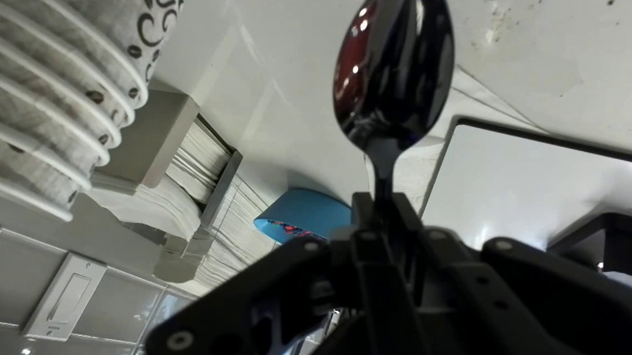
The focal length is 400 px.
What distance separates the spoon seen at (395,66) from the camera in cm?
14.0 cm

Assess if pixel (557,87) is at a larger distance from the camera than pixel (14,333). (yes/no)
No

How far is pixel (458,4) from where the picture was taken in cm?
22.3 cm

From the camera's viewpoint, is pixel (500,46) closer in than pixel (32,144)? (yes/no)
No

